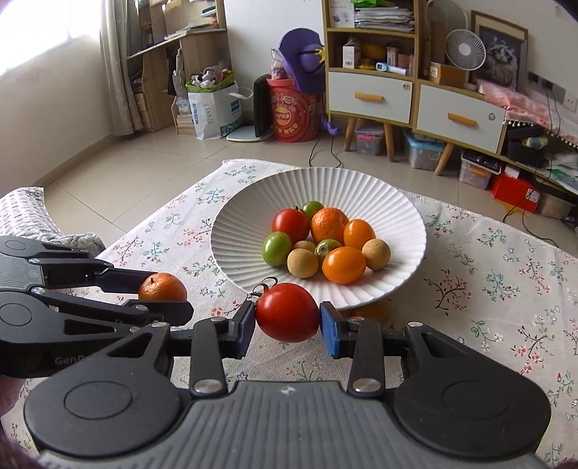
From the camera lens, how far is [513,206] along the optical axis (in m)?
0.826

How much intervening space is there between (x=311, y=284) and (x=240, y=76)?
167.8 centimetres

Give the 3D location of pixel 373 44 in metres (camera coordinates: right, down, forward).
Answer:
(0.375, -0.870, 0.880)

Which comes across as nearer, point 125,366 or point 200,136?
point 125,366

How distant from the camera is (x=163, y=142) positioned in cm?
158.2

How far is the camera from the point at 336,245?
0.231m

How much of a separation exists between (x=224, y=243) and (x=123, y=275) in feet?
0.347

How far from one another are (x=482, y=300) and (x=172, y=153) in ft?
5.217

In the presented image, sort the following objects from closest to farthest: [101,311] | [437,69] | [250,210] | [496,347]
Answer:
[101,311], [496,347], [250,210], [437,69]

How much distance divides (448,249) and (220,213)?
253mm

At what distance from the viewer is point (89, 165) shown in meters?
1.532

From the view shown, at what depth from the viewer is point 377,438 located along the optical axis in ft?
0.122

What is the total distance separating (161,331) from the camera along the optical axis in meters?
0.083

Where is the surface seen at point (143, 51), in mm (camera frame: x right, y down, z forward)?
(-1000, -1354, 1307)

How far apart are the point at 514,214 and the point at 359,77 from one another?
845mm

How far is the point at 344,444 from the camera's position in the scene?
0.120 feet

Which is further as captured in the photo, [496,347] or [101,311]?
[496,347]

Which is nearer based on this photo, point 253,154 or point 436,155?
point 436,155

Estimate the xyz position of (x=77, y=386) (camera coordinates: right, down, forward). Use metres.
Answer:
(-0.049, 0.033, 0.042)

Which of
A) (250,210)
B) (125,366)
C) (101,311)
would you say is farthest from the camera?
(250,210)

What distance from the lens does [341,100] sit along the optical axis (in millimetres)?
1007

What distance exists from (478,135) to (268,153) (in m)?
0.953

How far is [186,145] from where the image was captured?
1.470 meters
